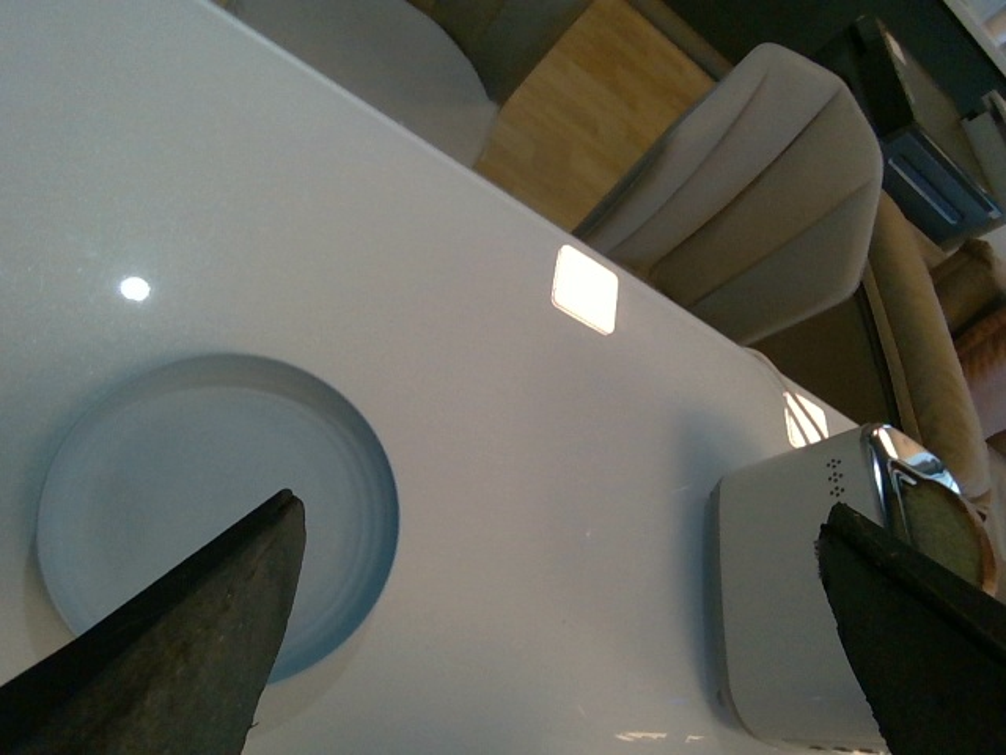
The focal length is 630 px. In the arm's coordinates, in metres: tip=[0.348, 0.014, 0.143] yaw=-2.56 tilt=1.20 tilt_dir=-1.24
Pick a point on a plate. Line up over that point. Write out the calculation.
Plate: at (205, 502)
Going straight down, the gripper lands at: (164, 711)
Error right in the picture ≈ -0.012 m, ignoring height (the point only appears right of the landing spot because of the viewpoint)
Error up in the picture ≈ 0.108 m
Picture right, in the arm's axes = (cos(yaw), sin(yaw)) = (cos(-2.56), sin(-2.56)) = (-0.836, -0.549)
Picture up, in the arm's axes = (-sin(yaw), cos(yaw)) = (0.549, -0.836)
Move = error right × picture right + error up × picture up = -0.012 × (-0.836, -0.549) + 0.108 × (0.549, -0.836) = (0.069, -0.084) m
New position = tip + move = (0.348, 0.014) + (0.069, -0.084) = (0.417, -0.070) m
Distance to move = √(0.069² + (-0.084)²) = 0.109 m
Already lined up (within 0.02 m)? 0.109 ≥ 0.02, so no
